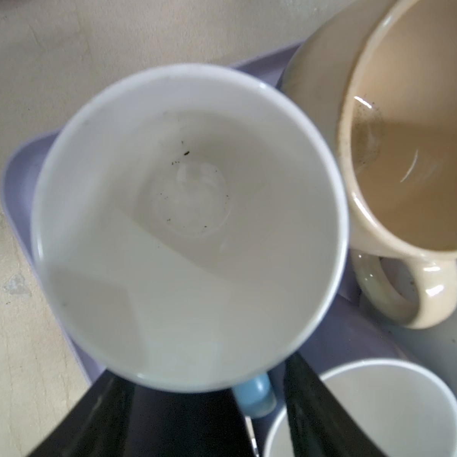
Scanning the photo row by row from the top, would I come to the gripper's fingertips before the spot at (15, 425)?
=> yes
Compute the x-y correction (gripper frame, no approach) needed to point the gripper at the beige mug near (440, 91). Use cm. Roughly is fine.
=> right by 10 / up by 9
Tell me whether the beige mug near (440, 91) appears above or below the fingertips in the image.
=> above
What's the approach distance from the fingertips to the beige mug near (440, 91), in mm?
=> 61
